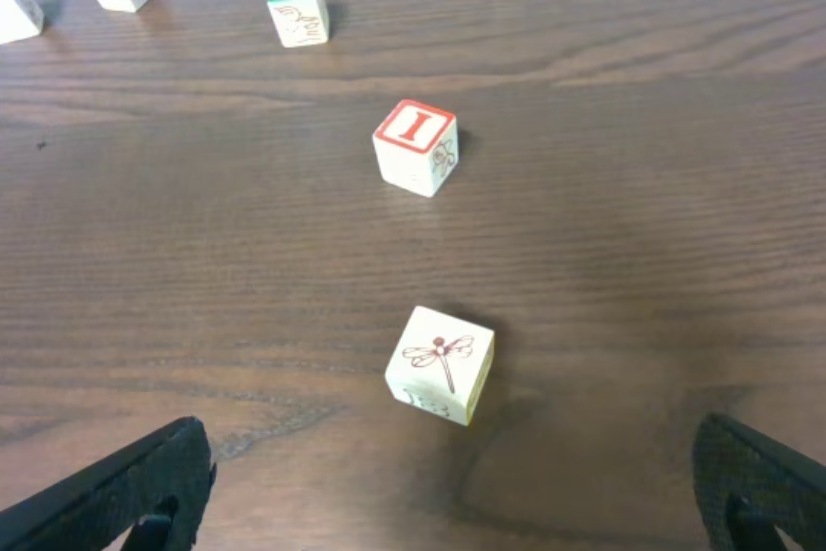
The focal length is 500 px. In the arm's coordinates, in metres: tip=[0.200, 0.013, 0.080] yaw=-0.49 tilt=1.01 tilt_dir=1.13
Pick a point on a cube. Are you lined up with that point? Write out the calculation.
Cube: pixel (439, 365)
Going straight down, the gripper lands at: (464, 518)
Error right in the image: about -0.006 m
Error up in the image: about 0.045 m
Image right, in the arm's axes = (cos(yaw), sin(yaw)) = (cos(-0.49), sin(-0.49)) = (0.882, -0.471)
Image up, in the arm's axes = (-sin(yaw), cos(yaw)) = (0.471, 0.882)
Move = error right * image right + error up * image up = -0.006 * (0.882, -0.471) + 0.045 * (0.471, 0.882) = (0.016, 0.043) m
Goal = tip + move = (0.200, 0.013) + (0.016, 0.043) = (0.216, 0.056) m
Length of the move = sqrt(0.016^2 + 0.043^2) = 0.046 m
Lined up (within 0.02 m)? 0.046 >= 0.02, so no
